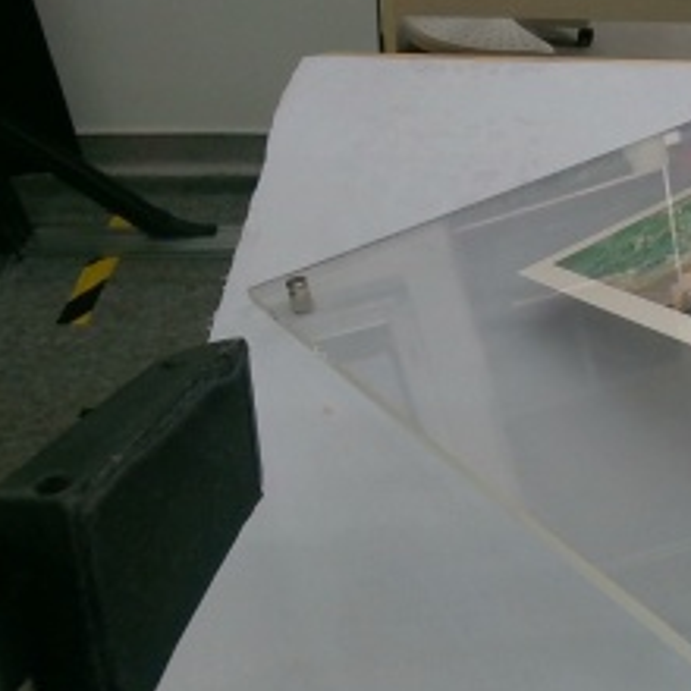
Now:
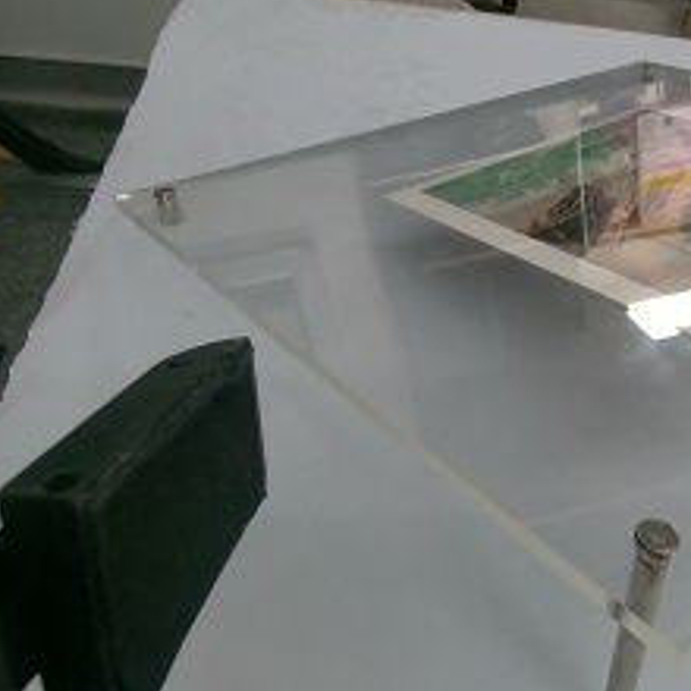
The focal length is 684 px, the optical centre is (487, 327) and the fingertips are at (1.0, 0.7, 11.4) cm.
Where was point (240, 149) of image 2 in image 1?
[360, 226]
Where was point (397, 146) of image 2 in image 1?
[518, 211]
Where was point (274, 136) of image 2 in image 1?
[392, 210]
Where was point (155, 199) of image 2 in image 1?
[287, 289]
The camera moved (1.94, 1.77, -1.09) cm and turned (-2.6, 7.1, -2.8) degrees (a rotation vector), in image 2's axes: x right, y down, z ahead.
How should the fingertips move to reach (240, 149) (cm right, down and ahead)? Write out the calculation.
In image 1: (360, 226)
Lens distortion: small
Without the rotation = (360, 226) rotated by (2.6, -7.1, 2.8) degrees = (275, 182)
Parallax in x = 275 - 240 = 35 px
Pixels from centre = 275 - 487 = -212 px
Depth = (focal length * move right - pixels from centre * move ahead) / parallax = (684 * 1.94 - (-212) * (-1.09)) / 35 = (1326.96 - 231.08) / 35 = 1095.88 / 35 = 31.3 cm
Right of the camera = (x - centre x) * depth / focal length = (240 - 487) * 31.3 / 684 = -11.3 cm
Down from the camera = (y - centre y) * depth / focal length = (149 - 327) * 31.3 / 684 = -8.1 cm
From the fingertips = (right, down, depth) - fingertips = (-11.3, -8.1, 31.3) - (1.0, 0.7, 11.4) = (-12.3, -8.8, 19.9) cm
If I closed now, would that point be between the fingertips? no
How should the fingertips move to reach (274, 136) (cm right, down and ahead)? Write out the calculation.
In image 1: (392, 210)
Lens distortion: small
Without the rotation = (392, 210) rotated by (2.6, -7.1, 2.8) degrees = (309, 168)
Parallax in x = 309 - 274 = 35 px
Pixels from centre = 309 - 487 = -178 px
Depth = (focal length * move right - pixels from centre * move ahead) / parallax = (684 * 1.94 - (-178) * (-1.09)) / 35 = (1326.96 - 194.02) / 35 = 1132.94 / 35 = 32.4 cm
Right of the camera = (x - centre x) * depth / focal length = (274 - 487) * 32.4 / 684 = -10.1 cm
Down from the camera = (y - centre y) * depth / focal length = (136 - 327) * 32.4 / 684 = -9.0 cm
From the fingertips = (right, down, depth) - fingertips = (-10.1, -9.0, 32.4) - (1.0, 0.7, 11.4) = (-11.1, -9.7, 21.0) cm
If I closed now, would that point be between the fingertips? no
